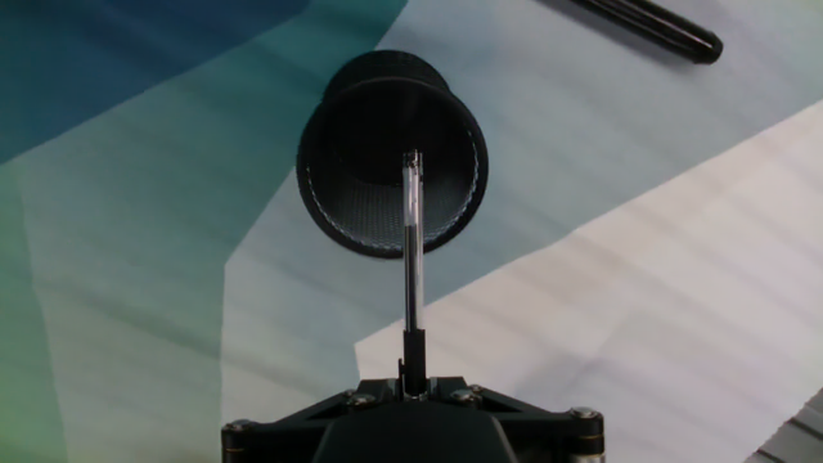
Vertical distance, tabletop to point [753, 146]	0.0 in.
